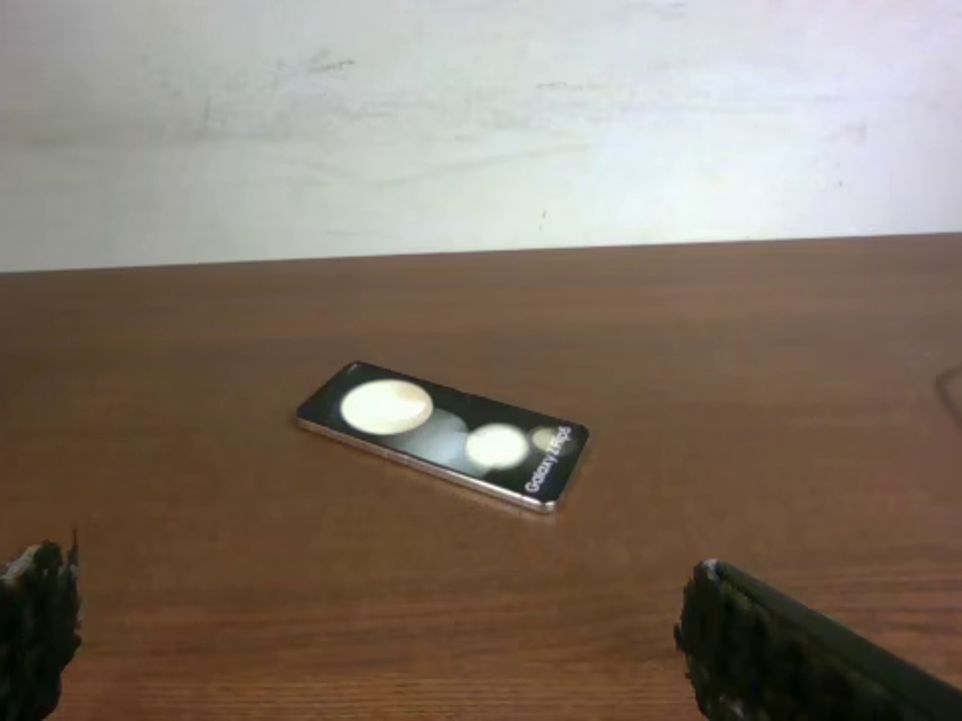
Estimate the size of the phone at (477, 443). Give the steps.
True size ≈ 16.7 cm
Opposite edges: (315, 394), (574, 472)
Apparent size = √((574 - 315)² + (472 - 394)²) = 270 px
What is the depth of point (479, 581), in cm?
29.9
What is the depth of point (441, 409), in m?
0.397
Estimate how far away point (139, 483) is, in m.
0.367
